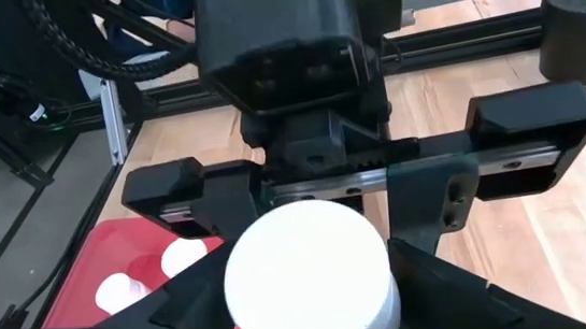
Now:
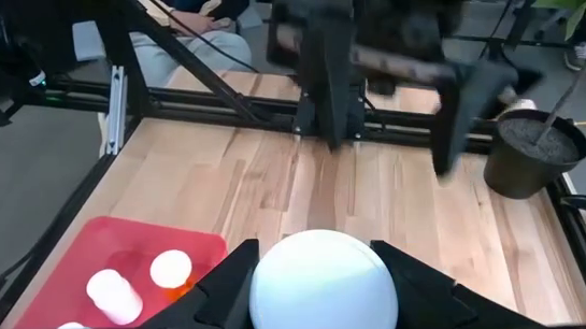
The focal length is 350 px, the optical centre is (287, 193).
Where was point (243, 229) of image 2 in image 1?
hidden
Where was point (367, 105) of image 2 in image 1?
[376, 39]
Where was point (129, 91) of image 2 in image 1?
[121, 99]
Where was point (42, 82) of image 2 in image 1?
[43, 115]
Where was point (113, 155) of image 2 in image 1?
[119, 165]
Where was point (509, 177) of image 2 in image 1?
[576, 61]
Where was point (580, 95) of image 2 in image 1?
out of view
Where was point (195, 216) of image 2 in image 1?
hidden
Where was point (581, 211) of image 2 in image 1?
out of view
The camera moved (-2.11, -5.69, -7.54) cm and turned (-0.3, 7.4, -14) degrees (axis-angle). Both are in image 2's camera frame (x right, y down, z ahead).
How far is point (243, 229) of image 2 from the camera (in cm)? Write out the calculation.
In image 1: hidden, so can't triangulate
Depth ≈ 51.2 cm
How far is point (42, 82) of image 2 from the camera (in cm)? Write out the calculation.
In image 1: (43, 115)
Lens distortion: small
Without the rotation = (43, 115) rotated by (0.3, -7.4, 14) degrees = (-1, 36)
Shift in y = 36 − 82 = -46 px
Pixels from centre = 36 − 193 = -157 px
Depth = (focal length × move down − pixels from centre × move ahead) / shift = (350 × (-5.69) − (-157) × (-7.54)) / (-46) = (-1991.5 − 1183.78) / (-46) = -3175.28 / (-46) = 69.0 cm
